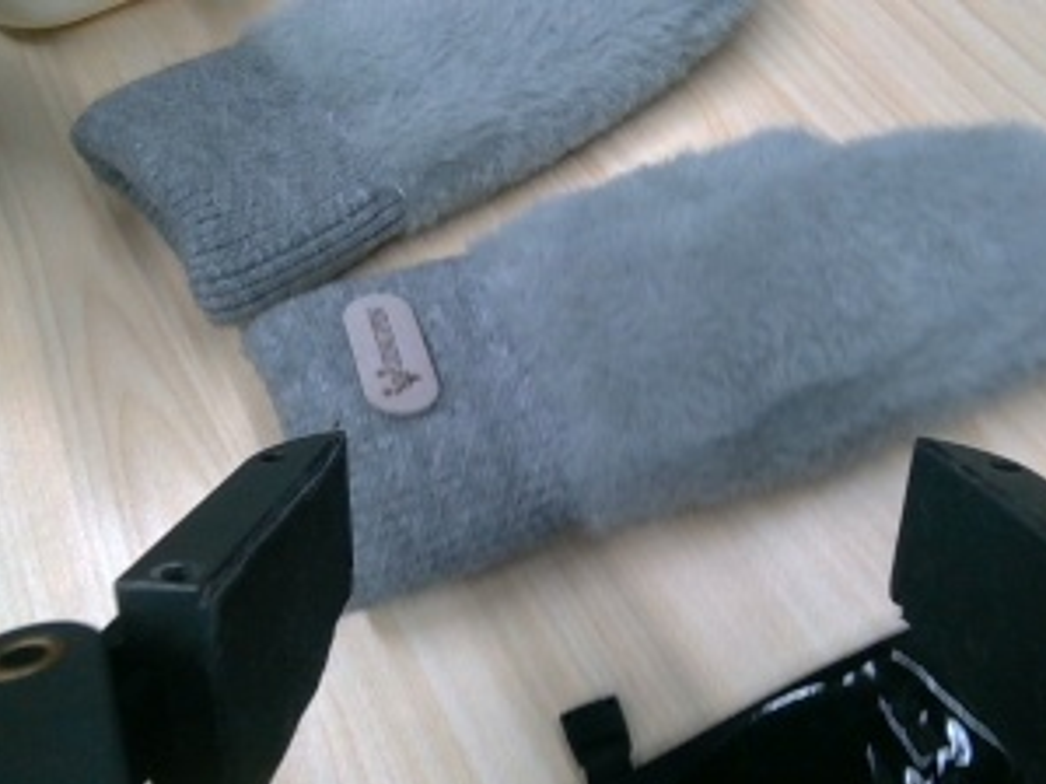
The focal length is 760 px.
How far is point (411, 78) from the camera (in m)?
0.221
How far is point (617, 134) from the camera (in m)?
0.244
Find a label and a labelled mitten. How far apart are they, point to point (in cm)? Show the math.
Label: at (393, 358), depth ≈ 17.2 cm
Labelled mitten: at (736, 309), depth ≈ 17.5 cm
Offset across the image ≈ 7.9 cm
Depth offset = 17.5 - 17.2 = 0.3 cm
Distance = sqrt(offset across the image^2 + depth offset^2) = sqrt(7.9^2 + 0.3^2) = 7.9 cm
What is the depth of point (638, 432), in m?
0.165
